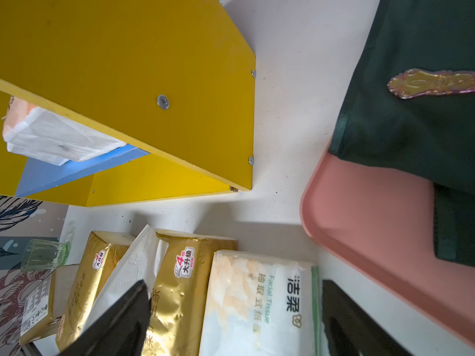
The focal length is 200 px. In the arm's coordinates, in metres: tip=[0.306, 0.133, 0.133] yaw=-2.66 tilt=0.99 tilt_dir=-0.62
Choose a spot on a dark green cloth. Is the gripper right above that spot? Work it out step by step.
Dark green cloth: at (446, 138)
Going straight down, the gripper lands at: (287, 280)
Gap right in the image ≈ 0.117 m
Gap up in the image ≈ 0.090 m
Image right, in the arm's axes = (cos(yaw), sin(yaw)) = (cos(-2.66), sin(-2.66)) = (-0.886, -0.463)
Image up, in the arm's axes = (-sin(yaw), cos(yaw)) = (0.463, -0.886)
Move = gap right × image right + gap up × image up = 0.117 × (-0.886, -0.463) + 0.090 × (0.463, -0.886) = (-0.062, -0.134) m
Goal = tip + move = (0.306, 0.133) + (-0.062, -0.134) = (0.244, -0.001) m
Length of the move = √((-0.062)² + (-0.134)²) = 0.148 m
Lined up (within 0.02 m)? 0.148 ≥ 0.02, so no
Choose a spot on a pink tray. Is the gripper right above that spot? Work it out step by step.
Pink tray: at (367, 208)
Going straight down, the gripper lands at: (287, 280)
Gap right in the image ≈ 0.059 m
Gap up in the image ≈ 0.052 m
Image right, in the arm's axes = (cos(yaw), sin(yaw)) = (cos(-2.66), sin(-2.66)) = (-0.886, -0.463)
Image up, in the arm's axes = (-sin(yaw), cos(yaw)) = (0.463, -0.886)
Move = gap right × image right + gap up × image up = 0.059 × (-0.886, -0.463) + 0.052 × (0.463, -0.886) = (-0.028, -0.073) m
Goal = tip + move = (0.306, 0.133) + (-0.028, -0.073) = (0.278, 0.060) m
Length of the move = √((-0.028)² + (-0.073)²) = 0.078 m
Lined up (within 0.02 m)? 0.078 ≥ 0.02, so no
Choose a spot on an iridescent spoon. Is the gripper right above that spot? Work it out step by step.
Iridescent spoon: at (414, 83)
Going straight down, the gripper lands at: (287, 280)
Gap right in the image ≈ 0.112 m
Gap up in the image ≈ 0.141 m
Image right, in the arm's axes = (cos(yaw), sin(yaw)) = (cos(-2.66), sin(-2.66)) = (-0.886, -0.463)
Image up, in the arm's axes = (-sin(yaw), cos(yaw)) = (0.463, -0.886)
Move = gap right × image right + gap up × image up = 0.112 × (-0.886, -0.463) + 0.141 × (0.463, -0.886) = (-0.034, -0.177) m
Goal = tip + move = (0.306, 0.133) + (-0.034, -0.177) = (0.272, -0.044) m
Length of the move = √((-0.034)² + (-0.177)²) = 0.180 m
Lined up (within 0.02 m)? 0.180 ≥ 0.02, so no
